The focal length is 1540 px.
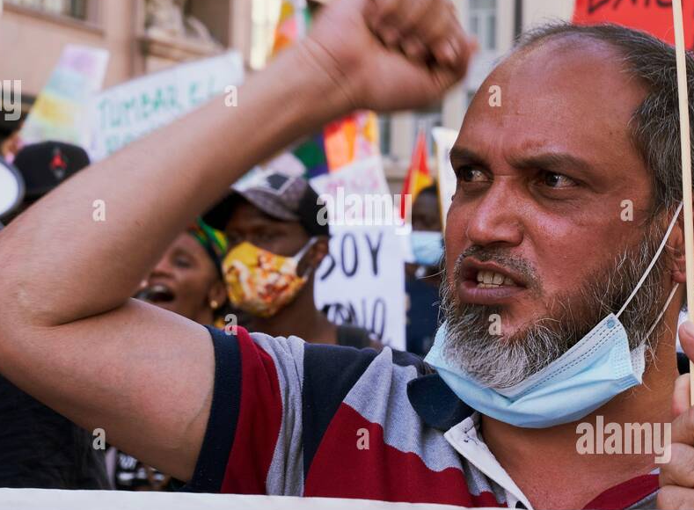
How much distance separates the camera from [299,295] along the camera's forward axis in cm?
577

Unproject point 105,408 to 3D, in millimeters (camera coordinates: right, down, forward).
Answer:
(-345, 219, 2200)

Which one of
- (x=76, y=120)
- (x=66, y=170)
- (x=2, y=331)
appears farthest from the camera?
(x=76, y=120)

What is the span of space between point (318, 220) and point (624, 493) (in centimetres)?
378

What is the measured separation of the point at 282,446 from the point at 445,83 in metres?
0.59

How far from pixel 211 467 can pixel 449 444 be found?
0.35 metres

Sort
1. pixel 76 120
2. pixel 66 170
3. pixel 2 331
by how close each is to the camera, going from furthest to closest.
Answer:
pixel 76 120 → pixel 66 170 → pixel 2 331

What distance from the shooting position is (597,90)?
2380 millimetres

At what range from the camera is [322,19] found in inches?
89.6

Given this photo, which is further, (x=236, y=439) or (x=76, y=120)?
(x=76, y=120)

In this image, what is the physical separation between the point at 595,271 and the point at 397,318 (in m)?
5.10

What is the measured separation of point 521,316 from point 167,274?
3438mm

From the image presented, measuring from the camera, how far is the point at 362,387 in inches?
92.1

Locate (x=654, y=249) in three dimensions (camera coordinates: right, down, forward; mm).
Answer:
(476, -9, 2378)

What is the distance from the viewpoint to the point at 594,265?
2.31 meters

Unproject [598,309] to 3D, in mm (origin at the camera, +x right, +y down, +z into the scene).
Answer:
(376, 81, 2299)

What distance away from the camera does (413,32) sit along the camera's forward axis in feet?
7.24

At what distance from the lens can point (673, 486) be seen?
1.89 m

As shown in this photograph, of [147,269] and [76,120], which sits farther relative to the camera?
[76,120]

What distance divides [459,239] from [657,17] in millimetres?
3298

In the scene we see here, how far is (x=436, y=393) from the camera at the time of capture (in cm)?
234

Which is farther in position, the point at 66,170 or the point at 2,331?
the point at 66,170

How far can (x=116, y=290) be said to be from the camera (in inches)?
85.0
